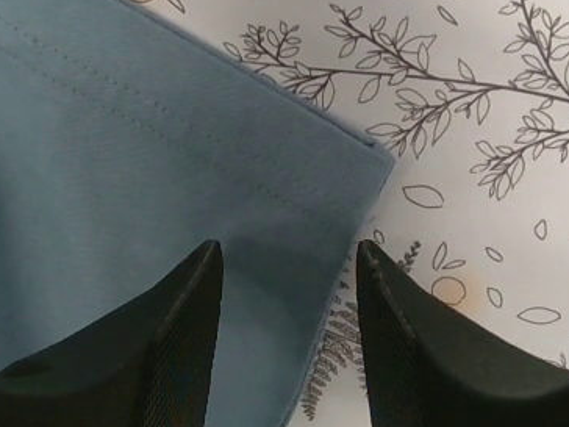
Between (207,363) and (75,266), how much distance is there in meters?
0.060

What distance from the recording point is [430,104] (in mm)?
143

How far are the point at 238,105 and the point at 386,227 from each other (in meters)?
0.048

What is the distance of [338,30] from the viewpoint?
13.8 cm

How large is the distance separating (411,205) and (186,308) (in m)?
0.071

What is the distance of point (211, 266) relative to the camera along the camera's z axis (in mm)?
131

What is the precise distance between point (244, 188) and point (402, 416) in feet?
0.265

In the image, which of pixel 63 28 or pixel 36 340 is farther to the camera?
pixel 36 340

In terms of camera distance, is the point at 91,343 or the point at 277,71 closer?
the point at 91,343

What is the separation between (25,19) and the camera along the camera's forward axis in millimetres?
143

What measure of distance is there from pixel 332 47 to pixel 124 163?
59 mm

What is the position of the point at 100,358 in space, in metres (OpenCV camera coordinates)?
(-0.023, 0.018, 0.080)

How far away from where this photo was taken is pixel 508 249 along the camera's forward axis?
15.4 cm

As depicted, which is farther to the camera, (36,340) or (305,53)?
(36,340)

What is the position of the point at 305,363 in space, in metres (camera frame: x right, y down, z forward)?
(0.006, 0.041, 0.171)

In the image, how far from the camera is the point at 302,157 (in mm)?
150

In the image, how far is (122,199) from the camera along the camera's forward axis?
15.8 cm

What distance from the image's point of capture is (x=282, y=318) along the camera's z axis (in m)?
0.166

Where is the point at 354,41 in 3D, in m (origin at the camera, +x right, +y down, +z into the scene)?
(0.016, -0.040, 0.139)

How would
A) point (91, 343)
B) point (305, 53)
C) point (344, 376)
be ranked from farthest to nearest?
point (344, 376) → point (305, 53) → point (91, 343)

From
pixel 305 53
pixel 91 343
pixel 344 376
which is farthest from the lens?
pixel 344 376

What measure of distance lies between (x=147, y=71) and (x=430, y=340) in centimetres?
9.4

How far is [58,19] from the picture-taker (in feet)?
0.468
